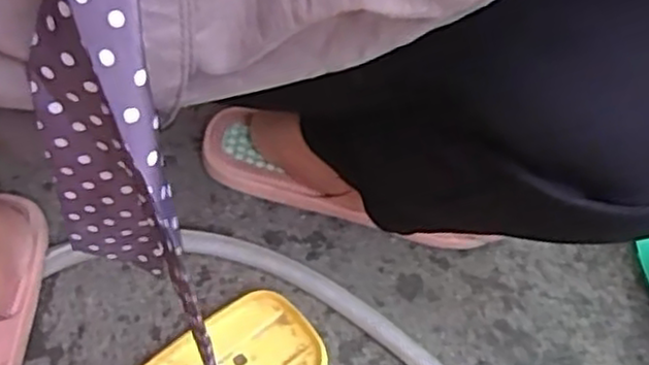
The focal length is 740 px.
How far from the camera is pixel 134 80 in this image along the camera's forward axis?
0.664 feet

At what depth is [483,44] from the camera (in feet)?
0.984

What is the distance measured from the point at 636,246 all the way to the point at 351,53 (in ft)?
1.521

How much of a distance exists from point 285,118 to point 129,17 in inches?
14.49

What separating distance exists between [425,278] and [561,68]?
36.4cm

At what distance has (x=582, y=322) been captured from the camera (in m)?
0.618

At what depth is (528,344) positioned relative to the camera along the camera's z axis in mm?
601

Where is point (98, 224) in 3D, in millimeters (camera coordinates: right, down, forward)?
(-94, 17, 301)

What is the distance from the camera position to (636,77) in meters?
0.268

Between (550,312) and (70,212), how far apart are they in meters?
0.446

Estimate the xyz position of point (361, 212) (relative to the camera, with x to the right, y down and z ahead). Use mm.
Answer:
(30, 26, 634)

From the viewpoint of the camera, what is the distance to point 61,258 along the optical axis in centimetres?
60.4

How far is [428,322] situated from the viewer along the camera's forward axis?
60.2cm

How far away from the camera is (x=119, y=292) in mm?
590

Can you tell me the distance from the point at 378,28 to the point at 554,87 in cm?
7.7

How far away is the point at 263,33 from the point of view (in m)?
0.240

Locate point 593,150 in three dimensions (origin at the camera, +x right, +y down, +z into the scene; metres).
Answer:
(0.100, -0.012, 0.287)

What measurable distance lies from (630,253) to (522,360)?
0.473ft
